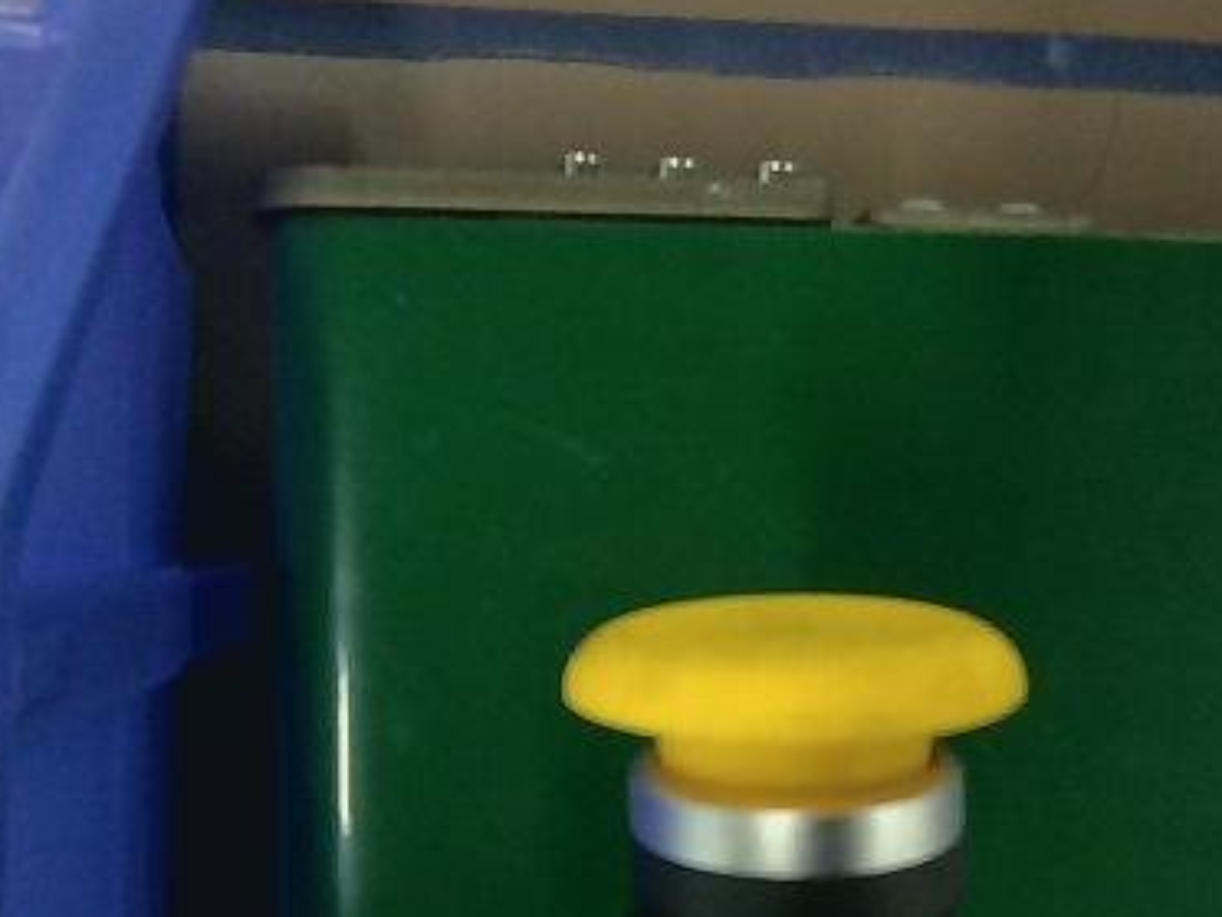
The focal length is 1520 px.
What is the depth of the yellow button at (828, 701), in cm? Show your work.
Physical span: about 4.0 cm
Endpoints: (566, 701), (1023, 701)
Span in the image = 1023 - 566 = 457 px
Distance from the camera = focal length * physical span / span in the image = 1520 * 4.0 / 457 = 13.3 cm
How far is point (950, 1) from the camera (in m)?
0.284
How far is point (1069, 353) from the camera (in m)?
0.220
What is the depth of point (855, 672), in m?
0.125
